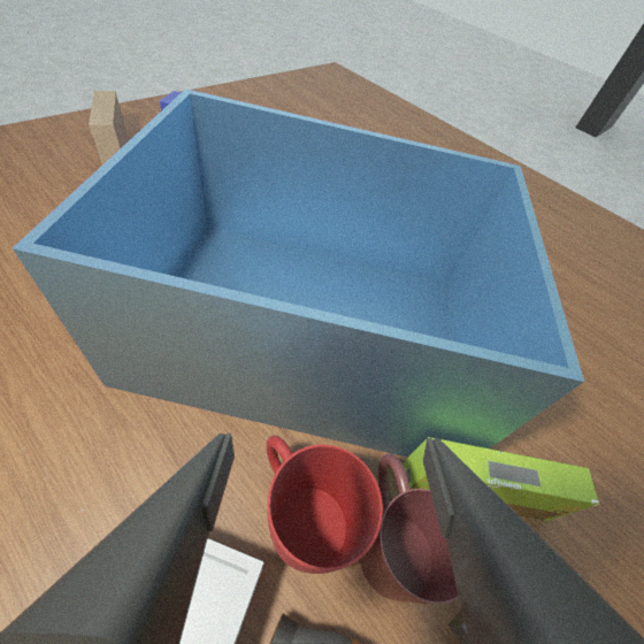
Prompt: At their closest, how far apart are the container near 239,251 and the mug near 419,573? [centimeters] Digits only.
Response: 2.2

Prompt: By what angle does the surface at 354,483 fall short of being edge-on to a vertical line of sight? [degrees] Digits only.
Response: 3

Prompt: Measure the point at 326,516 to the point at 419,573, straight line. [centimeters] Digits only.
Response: 9.5

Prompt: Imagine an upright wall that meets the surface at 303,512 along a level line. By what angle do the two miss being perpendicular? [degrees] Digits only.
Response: 0

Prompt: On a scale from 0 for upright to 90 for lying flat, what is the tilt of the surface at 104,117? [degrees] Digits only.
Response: 90

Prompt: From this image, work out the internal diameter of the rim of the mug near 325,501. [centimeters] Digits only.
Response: 8.0

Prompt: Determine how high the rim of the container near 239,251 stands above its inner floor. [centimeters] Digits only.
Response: 19.0

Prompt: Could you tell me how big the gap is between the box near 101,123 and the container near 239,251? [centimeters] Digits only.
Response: 19.3

